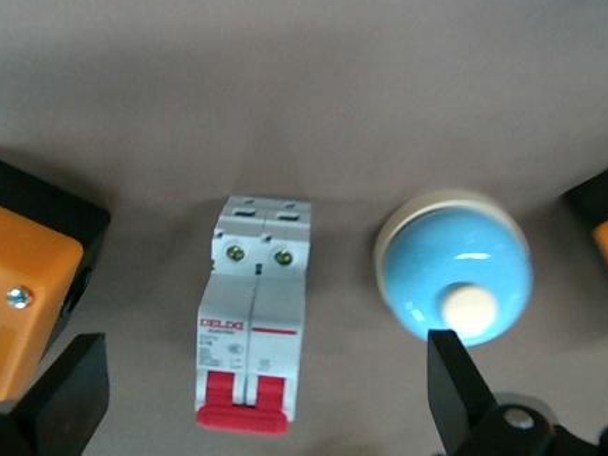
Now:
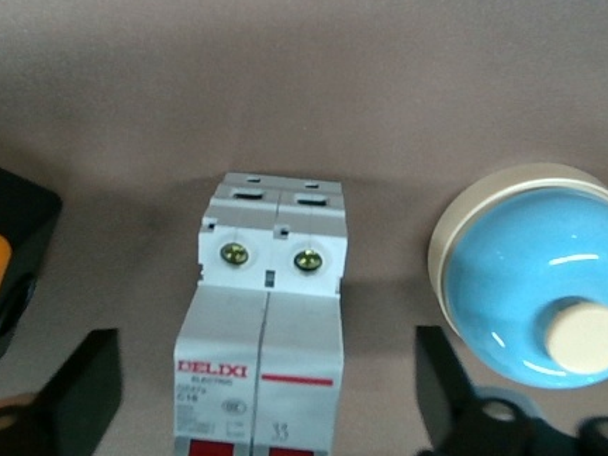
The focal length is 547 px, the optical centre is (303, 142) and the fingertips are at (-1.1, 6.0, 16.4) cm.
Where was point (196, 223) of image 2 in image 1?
[209, 232]
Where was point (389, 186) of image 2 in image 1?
[345, 206]
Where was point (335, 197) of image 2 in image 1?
[305, 214]
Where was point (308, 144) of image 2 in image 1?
[288, 173]
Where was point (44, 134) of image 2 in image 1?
[99, 167]
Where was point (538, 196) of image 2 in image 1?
[446, 213]
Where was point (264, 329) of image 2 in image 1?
[254, 300]
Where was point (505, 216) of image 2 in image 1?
[423, 226]
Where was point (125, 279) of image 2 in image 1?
[156, 271]
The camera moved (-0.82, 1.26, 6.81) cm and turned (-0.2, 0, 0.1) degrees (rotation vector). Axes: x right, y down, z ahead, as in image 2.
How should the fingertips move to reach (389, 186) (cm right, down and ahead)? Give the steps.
Match in image 1: (345, 206)
Lens distortion: small
Without the rotation = (345, 206) rotated by (0.2, 0, -0.1) degrees = (345, 204)
Parallax in x = 345 - 389 = -44 px
Pixels from centre = 345 - 303 = 42 px
Depth = (focal length * move right - pixels from centre * move ahead) / parallax = (547 * (-0.82) - 42 * 6.81) / (-44) = (-448.54 - 286.02) / (-44) = -734.56 / (-44) = 16.7 cm
Right of the camera = (x - centre x) * depth / focal length = (389 - 303) * 16.7 / 547 = 2.6 cm
Down from the camera = (y - centre y) * depth / focal length = (186 - 142) * 16.7 / 547 = 1.3 cm
From the fingertips = (right, down, depth) - fingertips = (2.6, 1.3, 16.7) - (-1.1, 6.0, 16.4) = (3.7, -4.7, 0.3) cm
Between the fingers? no
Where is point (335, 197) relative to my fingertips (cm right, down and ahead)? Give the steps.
Match in image 1: (305, 214)
Lens distortion: small
Without the rotation = (305, 214) rotated by (0.2, 0, -0.1) degrees = (305, 212)
Parallax in x = 305 - 335 = -30 px
Pixels from centre = 305 - 303 = 2 px
Depth = (focal length * move right - pixels from centre * move ahead) / parallax = (547 * (-0.82) - 2 * 6.81) / (-30) = (-448.54 - 13.62) / (-30) = -462.16 / (-30) = 15.4 cm
Right of the camera = (x - centre x) * depth / focal length = (335 - 303) * 15.4 / 547 = 0.9 cm
Down from the camera = (y - centre y) * depth / focal length = (197 - 142) * 15.4 / 547 = 1.5 cm
From the fingertips = (right, down, depth) - fingertips = (0.9, 1.5, 15.4) - (-1.1, 6.0, 16.4) = (2.0, -4.5, -1.0) cm
Between the fingers? no
